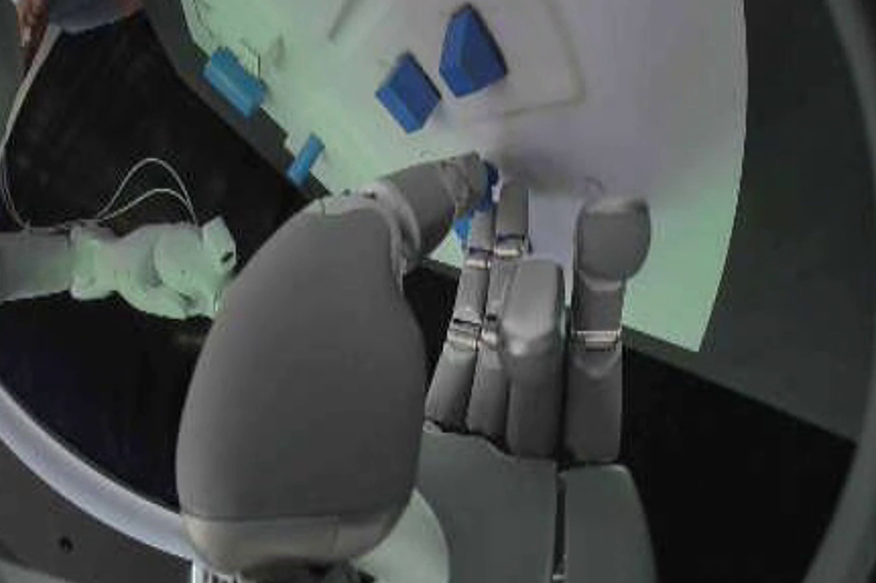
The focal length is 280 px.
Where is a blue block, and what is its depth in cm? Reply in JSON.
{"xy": [472, 61], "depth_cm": 8.0}
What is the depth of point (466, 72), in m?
0.08
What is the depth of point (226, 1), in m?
0.13
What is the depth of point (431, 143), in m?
0.17
